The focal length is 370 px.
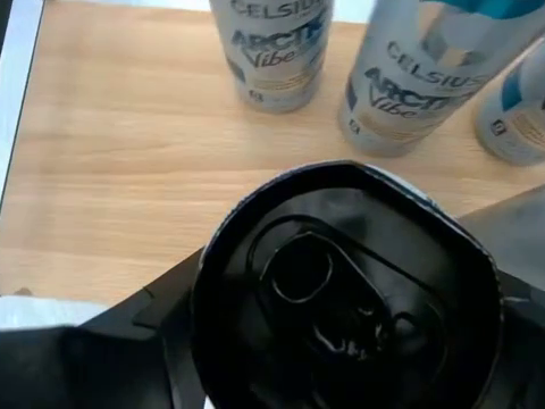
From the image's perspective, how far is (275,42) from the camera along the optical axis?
15.7 cm

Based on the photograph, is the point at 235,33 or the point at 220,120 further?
the point at 220,120

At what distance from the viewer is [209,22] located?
0.247 meters

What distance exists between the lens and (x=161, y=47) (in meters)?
0.247

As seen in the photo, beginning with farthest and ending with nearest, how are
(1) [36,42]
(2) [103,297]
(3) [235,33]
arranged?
(1) [36,42] → (2) [103,297] → (3) [235,33]

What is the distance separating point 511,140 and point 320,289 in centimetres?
18.4

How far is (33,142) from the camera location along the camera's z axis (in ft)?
0.787

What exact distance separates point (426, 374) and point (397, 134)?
0.140 meters

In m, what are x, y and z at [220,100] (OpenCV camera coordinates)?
(-0.033, -0.067, 0.238)

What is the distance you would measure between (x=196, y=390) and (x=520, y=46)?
13.1cm

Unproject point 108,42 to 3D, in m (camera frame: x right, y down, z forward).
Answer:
(-0.108, -0.107, 0.249)

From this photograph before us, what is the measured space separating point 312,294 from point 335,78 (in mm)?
193

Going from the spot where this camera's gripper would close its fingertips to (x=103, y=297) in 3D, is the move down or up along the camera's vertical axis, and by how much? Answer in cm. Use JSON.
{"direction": "down", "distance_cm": 3.6}

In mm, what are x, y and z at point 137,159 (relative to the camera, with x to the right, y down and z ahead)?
(-84, -28, 235)

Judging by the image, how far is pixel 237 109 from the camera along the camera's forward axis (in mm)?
237

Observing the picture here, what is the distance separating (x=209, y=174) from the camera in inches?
9.08

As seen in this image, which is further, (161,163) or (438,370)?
(161,163)

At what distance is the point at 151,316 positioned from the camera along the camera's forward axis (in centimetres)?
6.6

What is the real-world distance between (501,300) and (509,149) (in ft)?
0.573

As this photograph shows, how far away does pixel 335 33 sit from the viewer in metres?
0.242

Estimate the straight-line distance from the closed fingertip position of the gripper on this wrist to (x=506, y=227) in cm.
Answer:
8.3

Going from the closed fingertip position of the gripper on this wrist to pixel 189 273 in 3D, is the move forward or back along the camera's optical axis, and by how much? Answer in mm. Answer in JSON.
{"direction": "back", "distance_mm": 24}

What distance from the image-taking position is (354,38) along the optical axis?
24.0 centimetres

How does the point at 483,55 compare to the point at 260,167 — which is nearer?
the point at 483,55

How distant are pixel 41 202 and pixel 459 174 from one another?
0.847 ft

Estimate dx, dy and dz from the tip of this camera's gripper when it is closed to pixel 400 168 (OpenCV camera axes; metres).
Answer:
(0.063, -0.041, 0.116)

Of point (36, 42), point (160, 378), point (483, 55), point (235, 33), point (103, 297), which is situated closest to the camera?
point (160, 378)
